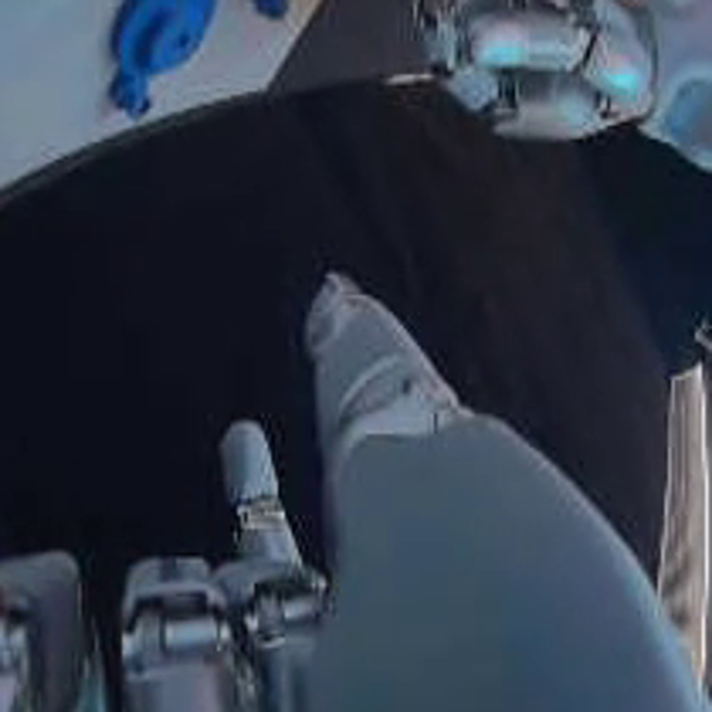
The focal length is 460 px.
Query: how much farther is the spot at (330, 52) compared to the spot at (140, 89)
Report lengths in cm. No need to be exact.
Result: 17
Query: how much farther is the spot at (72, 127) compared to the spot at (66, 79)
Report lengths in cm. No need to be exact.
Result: 3
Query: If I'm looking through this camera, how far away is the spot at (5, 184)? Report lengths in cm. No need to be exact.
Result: 22
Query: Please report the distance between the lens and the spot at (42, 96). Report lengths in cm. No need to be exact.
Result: 20
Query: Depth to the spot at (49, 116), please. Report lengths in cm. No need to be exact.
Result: 21
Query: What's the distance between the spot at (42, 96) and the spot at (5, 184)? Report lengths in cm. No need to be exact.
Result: 5
